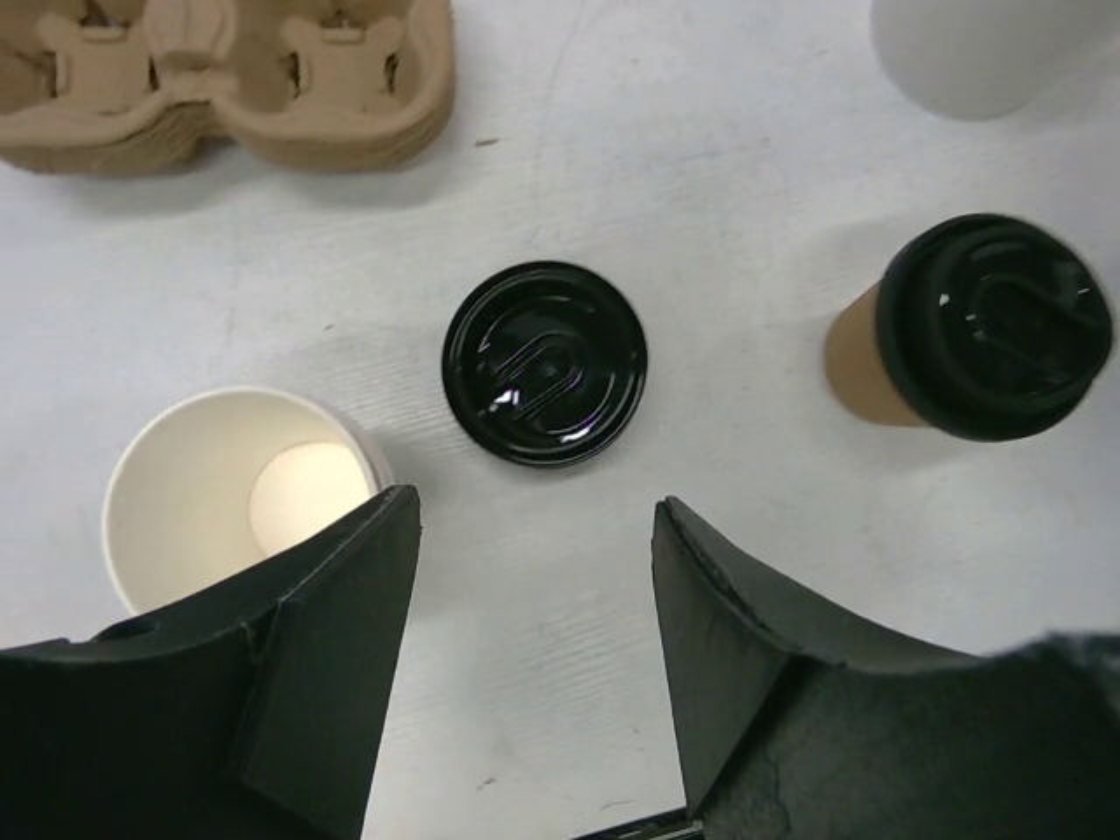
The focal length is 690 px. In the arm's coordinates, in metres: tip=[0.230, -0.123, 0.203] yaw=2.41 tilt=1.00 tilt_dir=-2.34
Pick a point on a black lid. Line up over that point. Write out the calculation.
Black lid: at (546, 342)
Where the gripper would land: (524, 507)
Gap right in the picture ≈ 0.008 m
Gap up in the picture ≈ 0.074 m
Picture right, in the arm's axes = (cos(yaw), sin(yaw)) = (cos(2.41), sin(2.41)) = (-0.744, 0.668)
Picture up, in the arm's axes = (-sin(yaw), cos(yaw)) = (-0.668, -0.744)
Move = gap right · picture right + gap up · picture up = 0.008 · (-0.744, 0.668) + 0.074 · (-0.668, -0.744) = (-0.055, -0.050) m
Target = tip + move = (0.230, -0.123) + (-0.055, -0.050) = (0.175, -0.173) m
Length of the move = √((-0.055)² + (-0.050)²) = 0.074 m
Lined up already (within 0.02 m)? 0.074 ≥ 0.02, so no
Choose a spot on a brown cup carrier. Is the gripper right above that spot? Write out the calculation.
Brown cup carrier: at (114, 86)
Where the gripper would land: (524, 507)
Gap right in the picture ≈ -0.193 m
Gap up in the picture ≈ 0.190 m
Picture right, in the arm's axes = (cos(yaw), sin(yaw)) = (cos(2.41), sin(2.41)) = (-0.744, 0.668)
Picture up, in the arm's axes = (-sin(yaw), cos(yaw)) = (-0.668, -0.744)
Move = gap right · picture right + gap up · picture up = -0.193 · (-0.744, 0.668) + 0.190 · (-0.668, -0.744) = (0.017, -0.270) m
Target = tip + move = (0.230, -0.123) + (0.017, -0.270) = (0.247, -0.393) m
Length of the move = √(0.017² + (-0.270)²) = 0.271 m
Lined up (within 0.02 m)? 0.271 ≥ 0.02, so no
